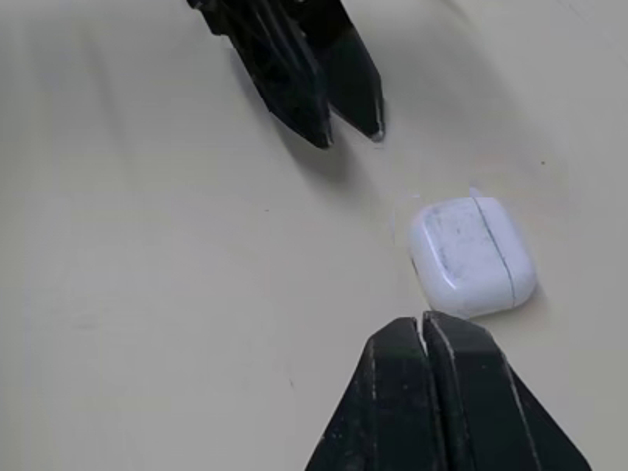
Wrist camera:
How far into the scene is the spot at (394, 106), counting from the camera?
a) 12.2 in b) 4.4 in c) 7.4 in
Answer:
a)
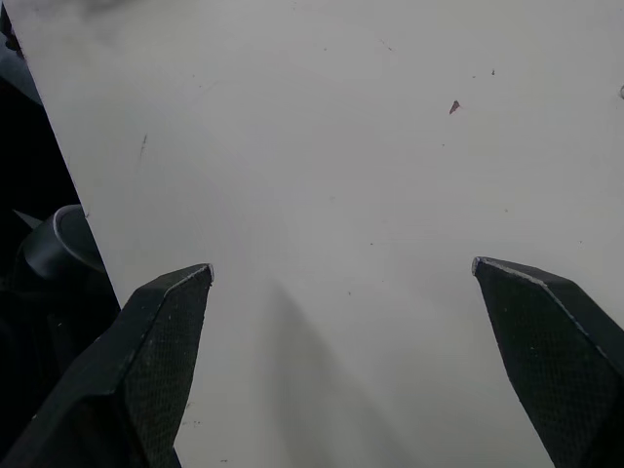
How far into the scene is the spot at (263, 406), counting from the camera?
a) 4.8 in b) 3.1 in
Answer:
a)
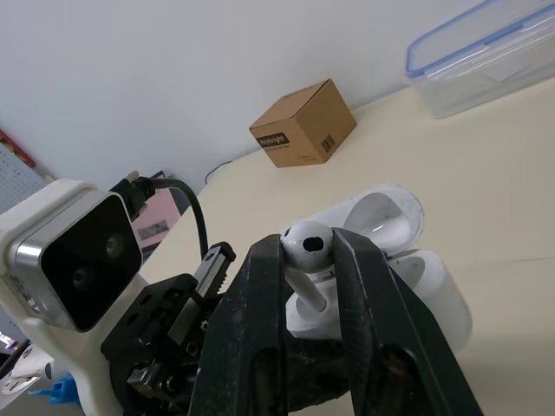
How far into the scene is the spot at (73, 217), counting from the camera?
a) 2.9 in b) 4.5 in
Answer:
b)
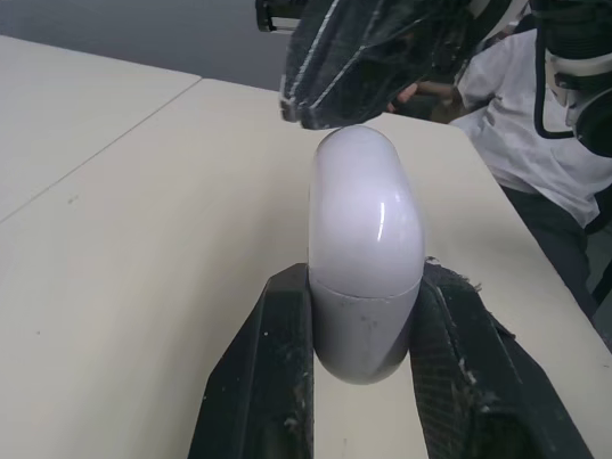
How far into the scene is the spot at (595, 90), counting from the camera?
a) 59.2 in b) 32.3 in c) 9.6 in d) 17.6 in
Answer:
c)
